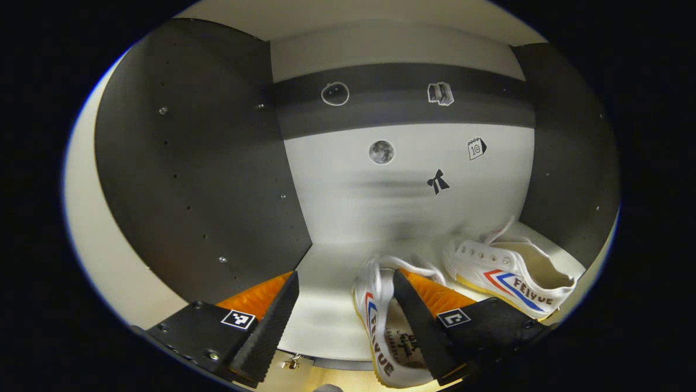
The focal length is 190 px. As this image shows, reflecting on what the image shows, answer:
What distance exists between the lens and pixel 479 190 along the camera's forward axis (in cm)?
26.9

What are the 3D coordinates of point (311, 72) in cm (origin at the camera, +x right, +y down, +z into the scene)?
(-5.8, -22.0, 23.0)

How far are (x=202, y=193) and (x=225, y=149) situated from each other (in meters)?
0.06

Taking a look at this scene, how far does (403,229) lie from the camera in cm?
31.9

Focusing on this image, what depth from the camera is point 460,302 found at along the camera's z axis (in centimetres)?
7.8

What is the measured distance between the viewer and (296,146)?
11.19 inches

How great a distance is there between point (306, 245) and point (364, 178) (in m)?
0.18

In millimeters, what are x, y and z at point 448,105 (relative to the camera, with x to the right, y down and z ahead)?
(154, -157, 225)

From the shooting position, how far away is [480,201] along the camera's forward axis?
27.8cm

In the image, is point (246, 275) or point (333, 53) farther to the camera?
point (333, 53)

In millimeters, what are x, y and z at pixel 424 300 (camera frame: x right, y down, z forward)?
(47, 72, 91)

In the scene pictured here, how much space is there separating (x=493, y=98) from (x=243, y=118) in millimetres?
373

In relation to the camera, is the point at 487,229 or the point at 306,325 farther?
the point at 487,229

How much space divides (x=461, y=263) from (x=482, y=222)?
19.1 centimetres

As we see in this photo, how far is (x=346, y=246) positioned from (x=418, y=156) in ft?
0.71

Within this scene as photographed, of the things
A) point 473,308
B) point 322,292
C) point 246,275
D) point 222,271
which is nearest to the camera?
point 473,308

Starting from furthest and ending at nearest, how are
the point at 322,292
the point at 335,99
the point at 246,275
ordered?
the point at 335,99
the point at 322,292
the point at 246,275

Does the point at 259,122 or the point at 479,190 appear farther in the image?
the point at 479,190

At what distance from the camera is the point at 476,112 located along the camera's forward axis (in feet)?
0.71

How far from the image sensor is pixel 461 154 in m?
0.25

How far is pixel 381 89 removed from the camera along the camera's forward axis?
235 mm

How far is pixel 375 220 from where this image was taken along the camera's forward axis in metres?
0.32
